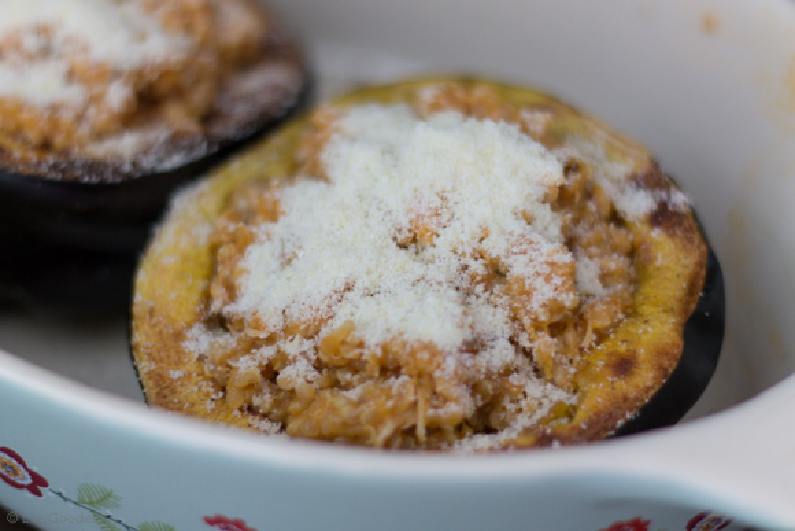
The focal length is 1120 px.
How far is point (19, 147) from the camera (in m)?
0.27
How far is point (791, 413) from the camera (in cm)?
19.2
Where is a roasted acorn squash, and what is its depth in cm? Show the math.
Location: (395, 371)
Edges: (136, 301), (720, 280)
Apparent span = √((720 - 136)² + (301 - 280)²) = 584 px
Real span ≈ 12.0 cm
Depth = focal length · real span / apparent span = 1120 · 12.0 / 584 = 23.0 cm
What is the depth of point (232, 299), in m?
0.24
